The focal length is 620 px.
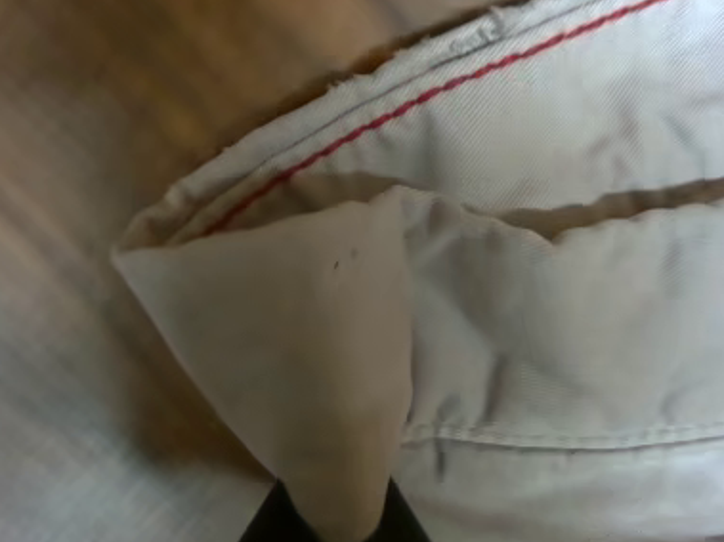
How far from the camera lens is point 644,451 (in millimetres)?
111

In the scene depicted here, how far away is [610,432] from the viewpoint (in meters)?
0.11

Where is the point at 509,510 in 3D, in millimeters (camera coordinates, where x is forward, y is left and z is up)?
(110, -26, -42)

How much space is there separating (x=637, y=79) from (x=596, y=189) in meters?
0.02

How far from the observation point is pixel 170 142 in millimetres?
85

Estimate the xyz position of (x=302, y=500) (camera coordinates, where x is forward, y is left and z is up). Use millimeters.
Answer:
(78, 8, -29)

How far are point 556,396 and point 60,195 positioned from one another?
0.08 m

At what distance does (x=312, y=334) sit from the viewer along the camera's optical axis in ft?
0.31

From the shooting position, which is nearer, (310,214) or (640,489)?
(310,214)

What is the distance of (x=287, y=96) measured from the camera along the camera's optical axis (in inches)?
3.35

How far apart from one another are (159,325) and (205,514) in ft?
0.11

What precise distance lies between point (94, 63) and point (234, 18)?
0.02 m

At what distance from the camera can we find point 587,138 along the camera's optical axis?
95mm

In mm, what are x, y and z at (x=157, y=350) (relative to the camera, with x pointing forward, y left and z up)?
(92, 31, -12)

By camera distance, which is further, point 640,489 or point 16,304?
point 640,489

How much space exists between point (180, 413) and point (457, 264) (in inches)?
1.92

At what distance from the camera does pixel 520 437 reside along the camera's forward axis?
0.10 m

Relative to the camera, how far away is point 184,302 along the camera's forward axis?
90mm

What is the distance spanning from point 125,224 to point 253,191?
0.061 feet

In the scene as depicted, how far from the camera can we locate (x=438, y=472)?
4.12 inches
